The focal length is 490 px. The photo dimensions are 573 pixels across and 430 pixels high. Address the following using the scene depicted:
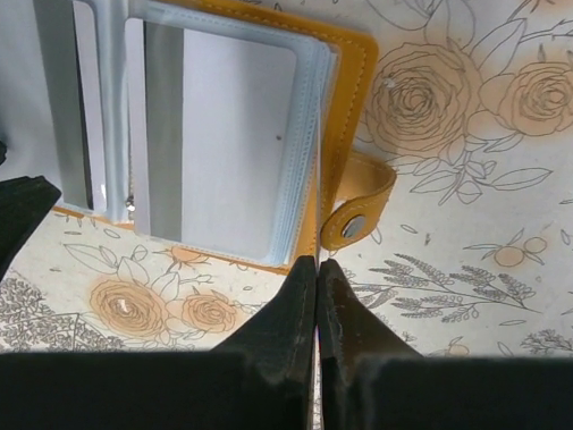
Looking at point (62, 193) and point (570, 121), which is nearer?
point (570, 121)

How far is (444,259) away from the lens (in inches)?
7.84

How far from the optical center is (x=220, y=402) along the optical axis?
32mm

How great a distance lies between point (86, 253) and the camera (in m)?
0.231

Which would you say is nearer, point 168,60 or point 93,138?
point 168,60

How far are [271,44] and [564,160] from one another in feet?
0.358

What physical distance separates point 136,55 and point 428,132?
10.0 cm

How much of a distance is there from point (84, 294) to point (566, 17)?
234 mm

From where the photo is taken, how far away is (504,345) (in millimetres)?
222

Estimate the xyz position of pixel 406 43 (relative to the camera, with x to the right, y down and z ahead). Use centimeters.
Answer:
(3.9, -5.5, 15.4)

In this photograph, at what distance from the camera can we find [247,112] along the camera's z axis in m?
0.164

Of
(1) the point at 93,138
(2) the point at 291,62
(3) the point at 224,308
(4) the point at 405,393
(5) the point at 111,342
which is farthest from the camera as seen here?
(5) the point at 111,342

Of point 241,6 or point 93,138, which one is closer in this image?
point 241,6

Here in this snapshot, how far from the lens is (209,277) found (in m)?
0.227

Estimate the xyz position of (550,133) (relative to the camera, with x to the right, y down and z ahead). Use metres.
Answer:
(0.091, -0.028, 0.161)

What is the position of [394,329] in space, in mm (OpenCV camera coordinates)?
(51, 53, 227)

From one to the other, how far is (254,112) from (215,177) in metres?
0.030

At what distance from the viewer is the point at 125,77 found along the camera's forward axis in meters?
0.167

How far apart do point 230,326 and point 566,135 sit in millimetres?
169

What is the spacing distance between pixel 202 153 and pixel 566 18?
0.125m

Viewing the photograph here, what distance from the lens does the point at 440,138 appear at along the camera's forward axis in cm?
17.0

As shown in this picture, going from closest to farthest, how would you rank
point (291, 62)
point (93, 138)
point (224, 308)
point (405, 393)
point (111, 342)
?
point (405, 393) → point (291, 62) → point (93, 138) → point (224, 308) → point (111, 342)

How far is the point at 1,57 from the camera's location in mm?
170
